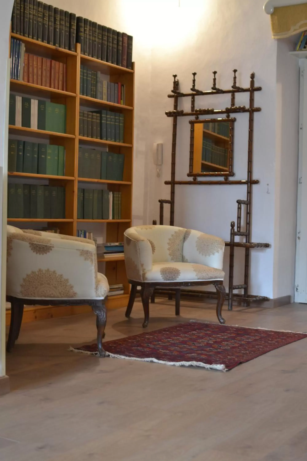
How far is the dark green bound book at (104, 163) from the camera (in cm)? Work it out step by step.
Endpoints: (104, 151), (103, 179)
Real size ≈ 26.3 cm
Size in the image = √((104 - 103)² + (179 - 151)²) = 28 px
Focal length ≈ 590 px
Depth = focal length × real size / size in the image = 590 × 26.3 / 28 = 554.2 cm
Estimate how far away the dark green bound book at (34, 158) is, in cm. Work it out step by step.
Endpoints: (35, 143), (34, 173)
Real size ≈ 24.9 cm
Size in the image = √((35 - 34)² + (173 - 143)²) = 30 px
Depth = focal length × real size / size in the image = 590 × 24.9 / 30 = 489.7 cm
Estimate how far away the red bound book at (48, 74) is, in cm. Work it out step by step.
Endpoints: (49, 59), (48, 87)
Real size ≈ 23.4 cm
Size in the image = √((49 - 48)² + (87 - 59)²) = 28 px
Depth = focal length × real size / size in the image = 590 × 23.4 / 28 = 493.1 cm
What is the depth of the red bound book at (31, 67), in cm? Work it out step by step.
Endpoints: (31, 54), (30, 83)
Real size ≈ 23.2 cm
Size in the image = √((31 - 30)² + (83 - 54)²) = 29 px
Depth = focal length × real size / size in the image = 590 × 23.2 / 29 = 472.0 cm
